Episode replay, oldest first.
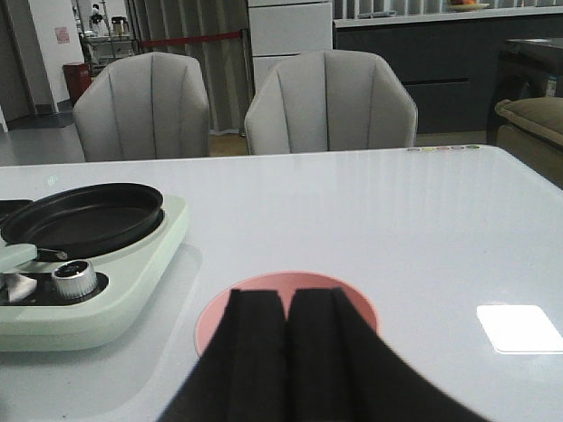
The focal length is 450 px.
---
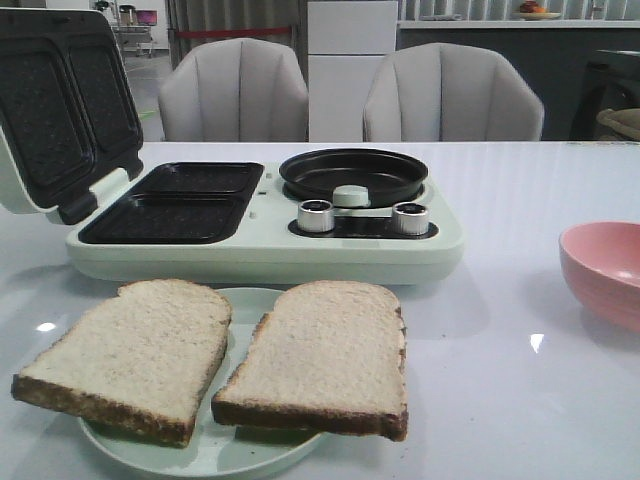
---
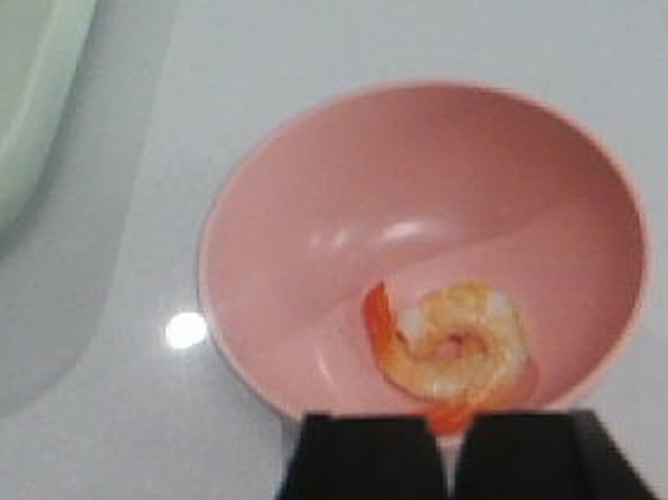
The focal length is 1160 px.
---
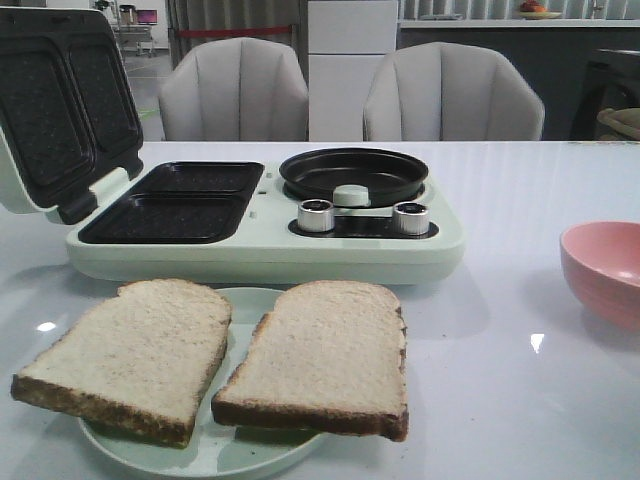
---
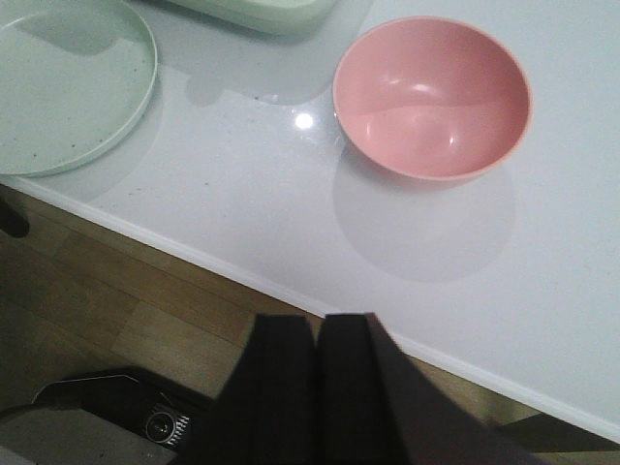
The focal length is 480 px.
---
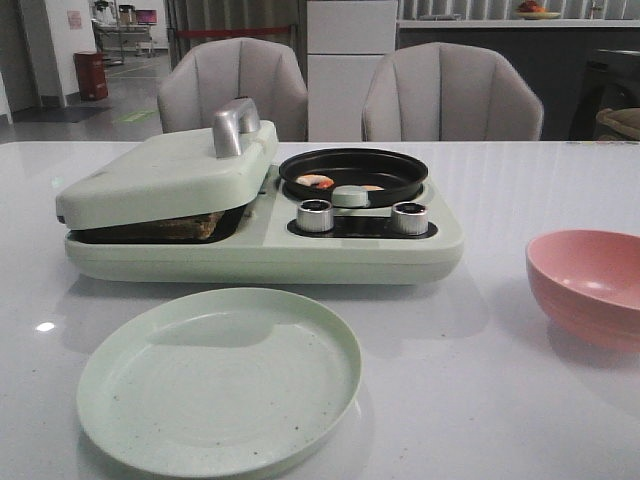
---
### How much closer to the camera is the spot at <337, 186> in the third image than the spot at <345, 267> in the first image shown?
11.6 centimeters

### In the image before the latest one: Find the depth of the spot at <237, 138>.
38.2 centimeters

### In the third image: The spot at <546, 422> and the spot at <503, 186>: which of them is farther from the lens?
the spot at <503, 186>

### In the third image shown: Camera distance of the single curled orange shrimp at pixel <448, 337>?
37.7 centimeters

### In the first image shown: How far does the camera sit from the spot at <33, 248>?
39.4 centimeters

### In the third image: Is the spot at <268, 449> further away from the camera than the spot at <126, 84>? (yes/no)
no

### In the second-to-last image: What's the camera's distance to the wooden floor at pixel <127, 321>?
114.8 centimeters

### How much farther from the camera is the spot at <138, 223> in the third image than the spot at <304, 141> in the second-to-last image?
5.8 centimeters

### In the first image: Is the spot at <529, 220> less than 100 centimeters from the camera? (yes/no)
yes

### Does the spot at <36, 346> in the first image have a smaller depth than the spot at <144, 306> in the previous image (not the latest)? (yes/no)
yes

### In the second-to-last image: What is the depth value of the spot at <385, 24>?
35.0 centimeters

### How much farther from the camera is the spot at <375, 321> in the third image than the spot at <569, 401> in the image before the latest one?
8.0 centimeters

